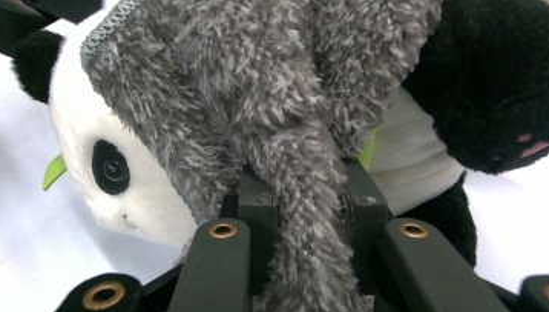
I need to know which is nearer the camera, the surface at (28, 199) or the surface at (342, 199).
In the comparison between the surface at (28, 199) and the surface at (342, 199), the closer to the camera is the surface at (342, 199).

Taking depth into account, what's the distance between the surface at (28, 199) and the grey fleece cloth at pixel (269, 89) (centimeters)?
A straight line from the surface at (28, 199) to the grey fleece cloth at pixel (269, 89) would be 27.0 cm long.

Is the camera closer to the surface at (204, 200) than to the surface at (154, 306)? Return a boolean.
false

Estimate the camera's range to the grey fleece cloth at pixel (269, 89). Use centimeters.
Judging by eye, the grey fleece cloth at pixel (269, 89) is 8.3 cm from the camera.

Find the distance between the surface at (539, 268) and the camera. Use centimeters.
Looking through the camera, the surface at (539, 268) is about 18.6 cm away.

Find the depth of the surface at (98, 56). Use centimeters.
The surface at (98, 56) appears at a camera distance of 8.9 cm.

Estimate the distance from the camera to the surface at (396, 63). Use centimeters.
Along the camera's viewing axis, the surface at (396, 63) is 8.4 cm out.

